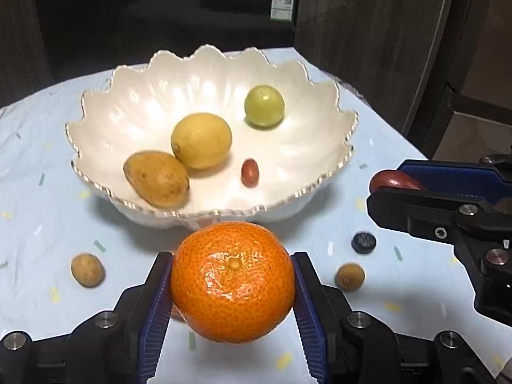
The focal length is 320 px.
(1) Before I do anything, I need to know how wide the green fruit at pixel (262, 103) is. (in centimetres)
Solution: 4.6 centimetres
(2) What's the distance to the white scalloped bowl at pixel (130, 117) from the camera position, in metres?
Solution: 0.351 metres
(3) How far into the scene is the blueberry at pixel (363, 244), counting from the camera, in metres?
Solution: 0.253 metres
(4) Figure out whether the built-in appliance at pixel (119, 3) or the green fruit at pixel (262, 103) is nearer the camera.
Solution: The green fruit
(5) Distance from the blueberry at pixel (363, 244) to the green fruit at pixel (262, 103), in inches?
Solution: 7.4 inches
